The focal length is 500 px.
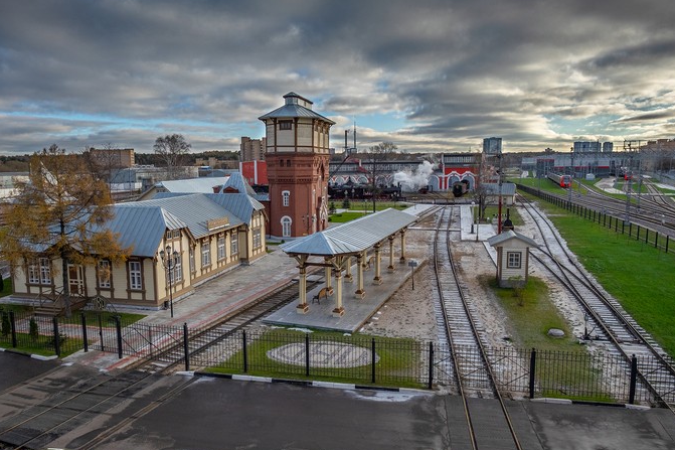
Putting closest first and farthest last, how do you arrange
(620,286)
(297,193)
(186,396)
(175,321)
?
(186,396) → (175,321) → (620,286) → (297,193)

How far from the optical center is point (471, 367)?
1649 cm

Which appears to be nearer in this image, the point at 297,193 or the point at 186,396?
the point at 186,396

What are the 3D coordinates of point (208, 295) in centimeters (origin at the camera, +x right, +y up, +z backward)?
(-677, -371, -2614)

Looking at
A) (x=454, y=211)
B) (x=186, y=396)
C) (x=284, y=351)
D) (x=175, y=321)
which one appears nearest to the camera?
(x=186, y=396)

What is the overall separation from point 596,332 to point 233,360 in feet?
46.1

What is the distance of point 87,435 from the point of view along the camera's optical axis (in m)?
12.0

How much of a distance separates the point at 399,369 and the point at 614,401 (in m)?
5.99

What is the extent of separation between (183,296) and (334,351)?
36.5 ft

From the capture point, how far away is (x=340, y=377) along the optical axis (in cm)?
1552

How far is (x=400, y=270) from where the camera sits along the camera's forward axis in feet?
105

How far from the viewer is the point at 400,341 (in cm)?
1885

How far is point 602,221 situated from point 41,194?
50.9 metres

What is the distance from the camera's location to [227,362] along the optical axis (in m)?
16.8

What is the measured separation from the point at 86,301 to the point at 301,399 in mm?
14775

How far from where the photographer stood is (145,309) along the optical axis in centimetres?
2349

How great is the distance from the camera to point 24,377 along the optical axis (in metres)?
15.5

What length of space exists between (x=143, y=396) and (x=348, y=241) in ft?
37.7

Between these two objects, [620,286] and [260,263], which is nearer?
[620,286]

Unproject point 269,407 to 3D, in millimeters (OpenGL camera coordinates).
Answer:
(-1865, -4956, -13548)

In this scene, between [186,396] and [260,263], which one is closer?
[186,396]

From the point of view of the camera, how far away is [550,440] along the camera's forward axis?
12.0m

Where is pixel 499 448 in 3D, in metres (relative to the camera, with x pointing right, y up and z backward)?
(3.69, -5.10, -11.56)
